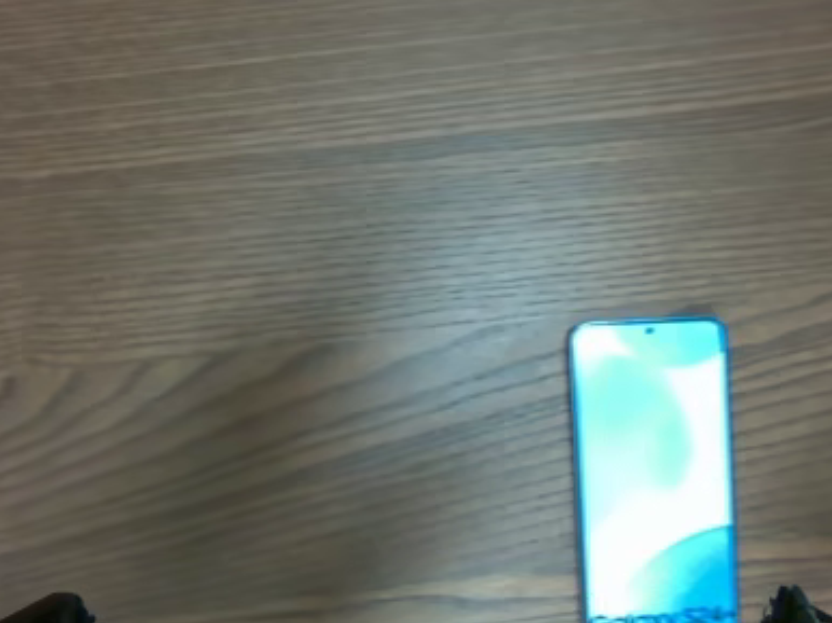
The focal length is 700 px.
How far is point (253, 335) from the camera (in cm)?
32.9
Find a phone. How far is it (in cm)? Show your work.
Pixel: (647, 363)
Edge pixels: (579, 487), (731, 480)
Apparent size = sqrt((731 - 579)^2 + (487 - 480)^2) = 152 px
Real size: about 7.5 cm
Depth = focal length * real size / apparent size = 700 * 7.5 / 152 = 34.5 cm
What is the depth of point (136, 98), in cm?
32.3
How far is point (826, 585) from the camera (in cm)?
35.1
